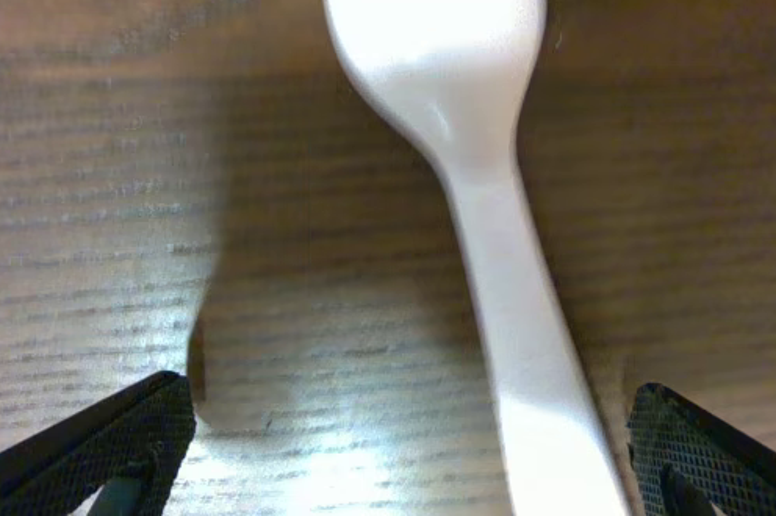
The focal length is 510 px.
How far forward must the end effector still travel before its fingertips draw even with the white plastic utensil, in centimeters? Leave out the unit. 2.4
To point directly at the white plastic utensil, which way does the arm need to shift in the wrist camera view, upward or downward? up
side-to-side offset of the white plastic utensil from fingertips
Use centimeters. right: 0.5
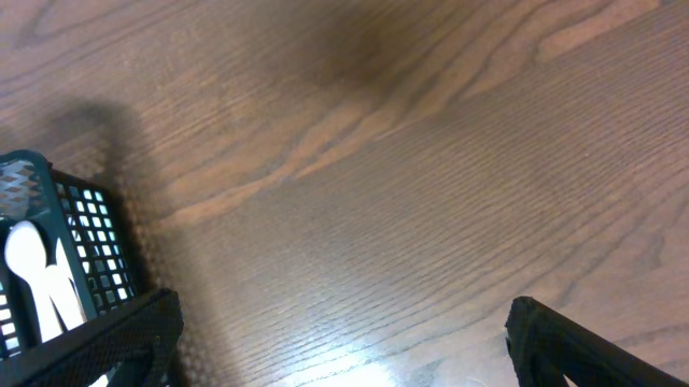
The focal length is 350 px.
How far forward must the end effector still travel before its fingertips draw even with the white utensil at (25, 251), in centimeters? Leave out the unit. 18.2
side-to-side offset of the white utensil at (25, 251) from fingertips
Use centimeters. left: 28.0
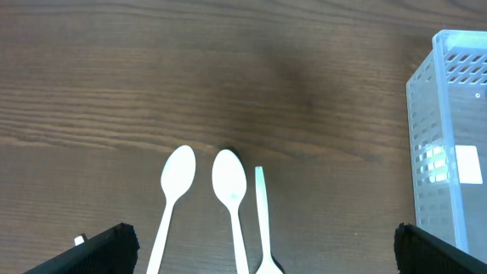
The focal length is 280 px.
How far forward must the end effector still travel before its fingertips draw even with the container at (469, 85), in centimeters? Leave out the unit. 27.1
side-to-side offset of the white handle at (242, 271) from fingertips
Use centimeters. left: 2.1
